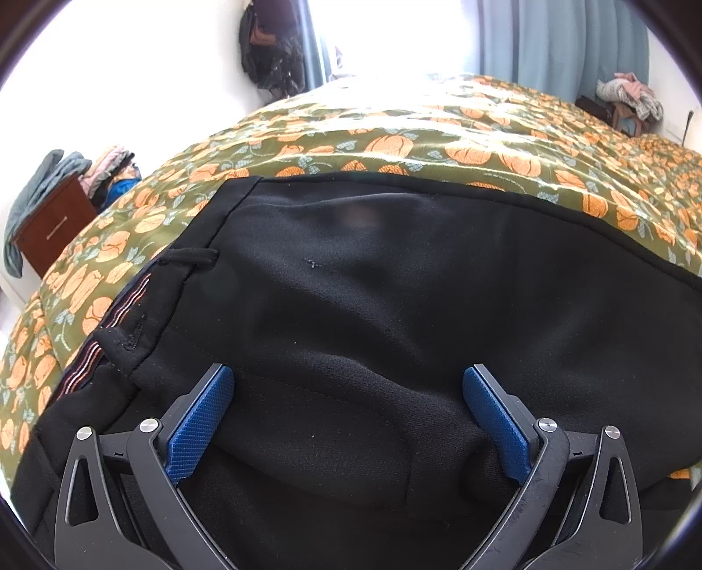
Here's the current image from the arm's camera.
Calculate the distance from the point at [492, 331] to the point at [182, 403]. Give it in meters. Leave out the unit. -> 0.127
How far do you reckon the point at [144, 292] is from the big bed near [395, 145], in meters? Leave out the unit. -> 0.241
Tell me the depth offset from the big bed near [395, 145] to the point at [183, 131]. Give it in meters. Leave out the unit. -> 1.126
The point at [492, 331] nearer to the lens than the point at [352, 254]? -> yes
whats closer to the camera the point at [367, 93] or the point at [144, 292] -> point at [144, 292]
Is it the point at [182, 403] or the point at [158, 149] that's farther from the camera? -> point at [158, 149]
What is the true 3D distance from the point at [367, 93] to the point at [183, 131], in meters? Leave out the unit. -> 1.559
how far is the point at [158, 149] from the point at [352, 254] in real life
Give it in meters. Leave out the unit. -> 1.849
